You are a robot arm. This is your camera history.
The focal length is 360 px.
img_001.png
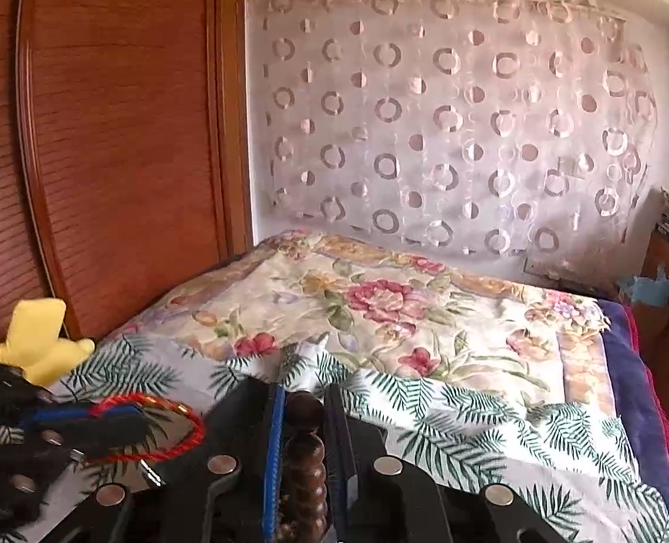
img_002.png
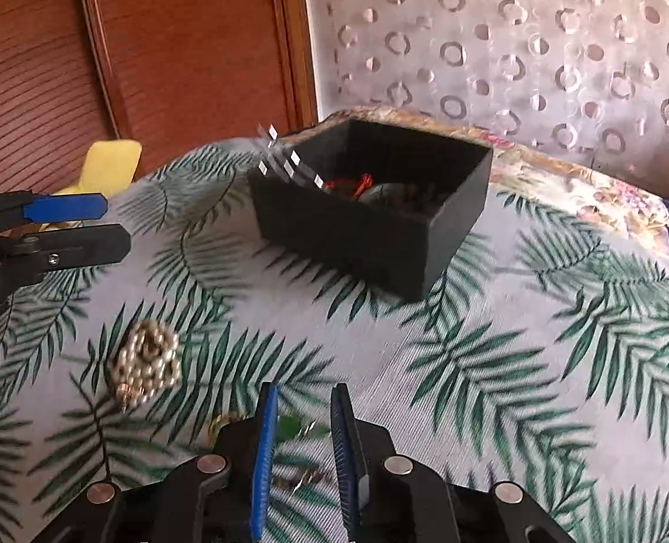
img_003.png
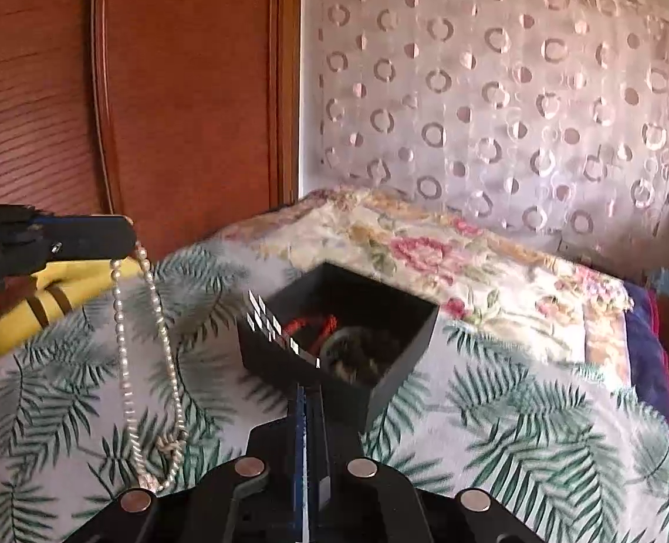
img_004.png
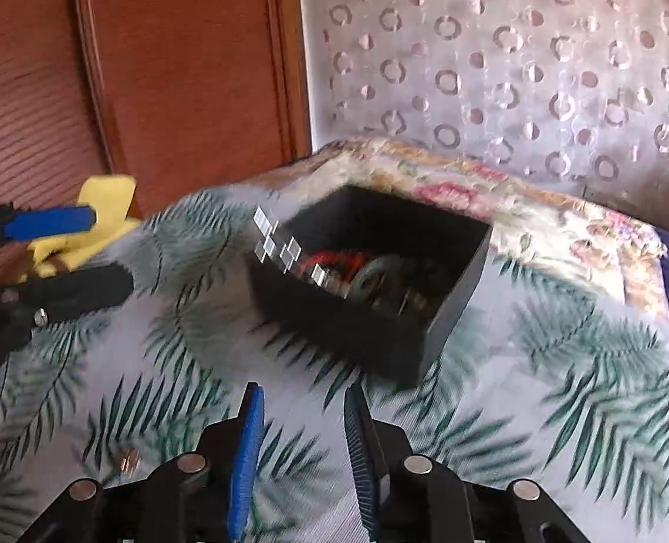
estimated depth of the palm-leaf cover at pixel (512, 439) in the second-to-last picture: 0.25 m.
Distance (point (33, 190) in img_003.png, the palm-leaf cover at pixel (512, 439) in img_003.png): 1.00 m.
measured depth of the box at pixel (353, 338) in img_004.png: 0.20 m.
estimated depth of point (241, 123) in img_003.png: 1.17 m.
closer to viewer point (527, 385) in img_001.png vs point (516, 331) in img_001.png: Point (527, 385) in img_001.png.
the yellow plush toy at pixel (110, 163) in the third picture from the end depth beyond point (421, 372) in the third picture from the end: 0.37 m.
